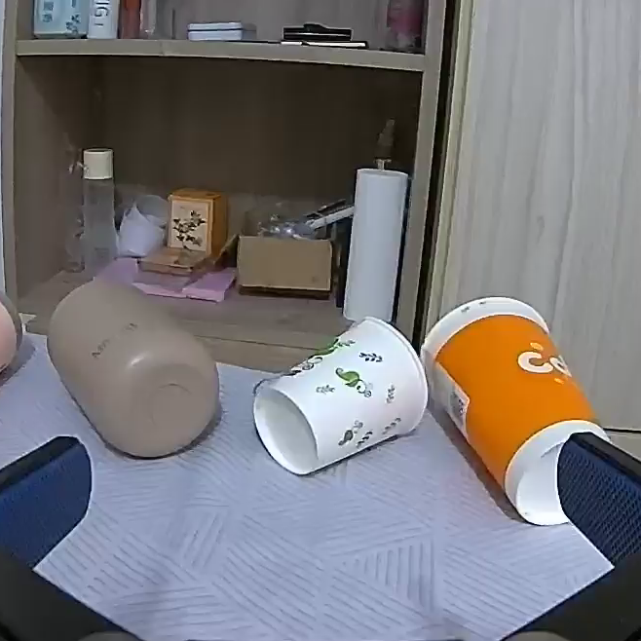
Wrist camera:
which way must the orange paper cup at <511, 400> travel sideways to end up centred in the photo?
left
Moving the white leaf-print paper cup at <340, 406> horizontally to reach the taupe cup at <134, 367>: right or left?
left
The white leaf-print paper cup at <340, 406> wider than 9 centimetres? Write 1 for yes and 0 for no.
0
